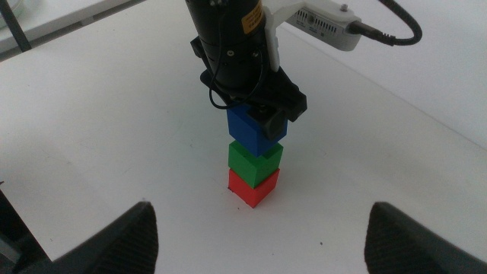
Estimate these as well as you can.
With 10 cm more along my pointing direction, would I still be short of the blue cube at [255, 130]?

Yes

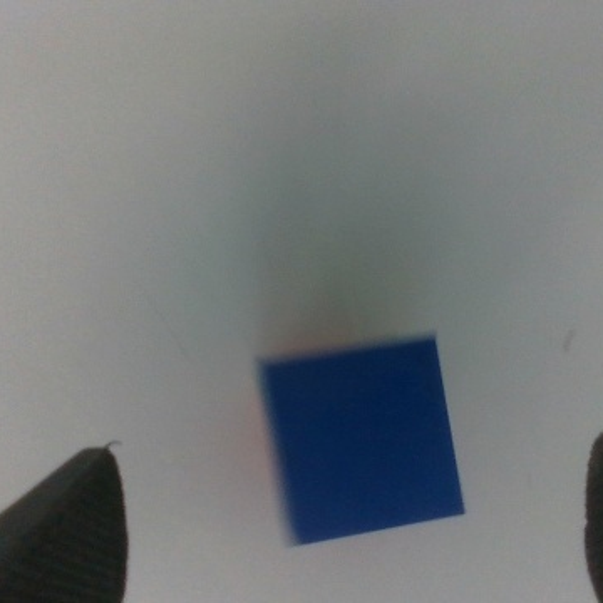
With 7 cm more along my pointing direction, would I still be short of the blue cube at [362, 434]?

Yes

